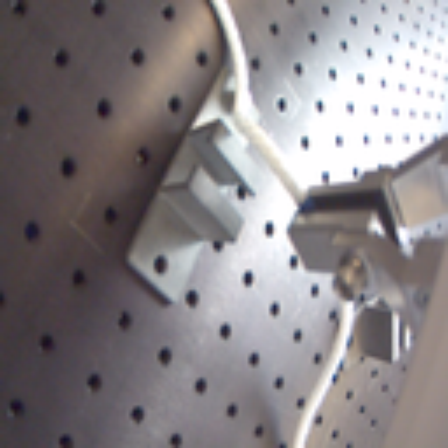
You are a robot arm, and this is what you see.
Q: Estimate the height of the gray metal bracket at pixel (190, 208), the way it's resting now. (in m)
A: 0.029 m
